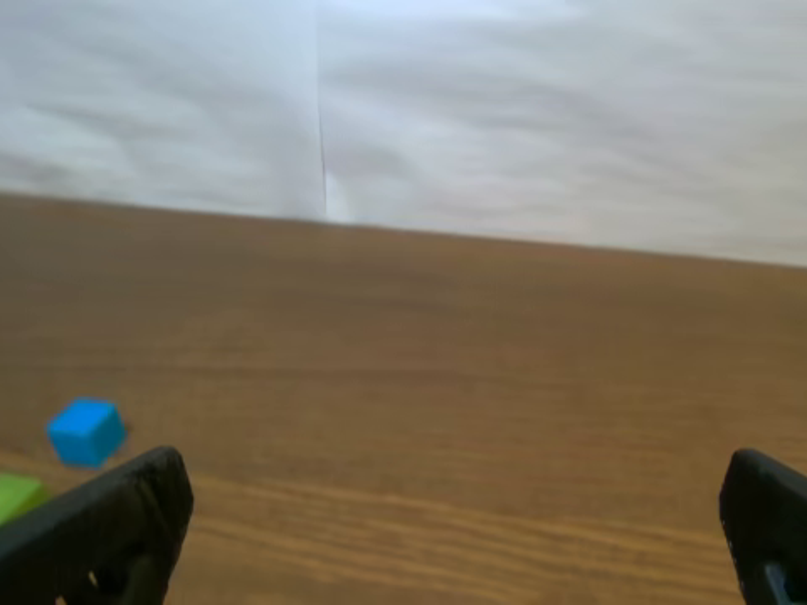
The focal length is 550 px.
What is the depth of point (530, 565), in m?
0.281
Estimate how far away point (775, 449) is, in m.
0.361
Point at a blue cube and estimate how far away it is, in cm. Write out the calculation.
Pixel: (84, 431)
Edges: (67, 409), (107, 456)
Span in the image = √((107 - 67)² + (456 - 409)²) = 62 px
Actual span ≈ 3.7 cm
Distance from the camera = focal length · actual span / span in the image = 550 · 3.7 / 62 = 32.8 cm
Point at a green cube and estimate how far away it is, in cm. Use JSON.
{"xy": [10, 494], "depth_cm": 27.2}
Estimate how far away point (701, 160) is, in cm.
56.8
